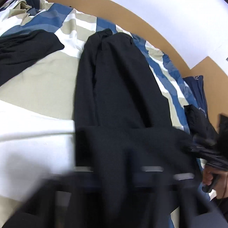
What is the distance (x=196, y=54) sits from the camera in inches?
31.50

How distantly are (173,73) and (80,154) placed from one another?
0.90 meters

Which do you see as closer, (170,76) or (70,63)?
(70,63)

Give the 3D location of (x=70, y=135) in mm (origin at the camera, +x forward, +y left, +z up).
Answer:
(125, 54, -26)

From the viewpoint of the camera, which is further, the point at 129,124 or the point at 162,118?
the point at 162,118

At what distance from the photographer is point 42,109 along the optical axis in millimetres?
118

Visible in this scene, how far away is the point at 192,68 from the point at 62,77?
4.583ft

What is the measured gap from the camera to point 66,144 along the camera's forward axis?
0.12 meters

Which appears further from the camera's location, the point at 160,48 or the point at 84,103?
the point at 160,48

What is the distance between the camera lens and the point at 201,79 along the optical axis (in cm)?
83.4

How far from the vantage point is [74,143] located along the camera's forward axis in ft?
0.40

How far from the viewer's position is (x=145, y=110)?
204 mm

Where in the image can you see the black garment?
(118,84)

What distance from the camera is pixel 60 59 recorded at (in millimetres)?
183

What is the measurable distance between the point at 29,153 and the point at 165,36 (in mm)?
1119

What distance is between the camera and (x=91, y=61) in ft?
0.69

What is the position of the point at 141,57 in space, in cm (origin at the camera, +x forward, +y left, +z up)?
(29.8, -8.5, 17.7)

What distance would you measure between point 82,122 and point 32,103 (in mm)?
75
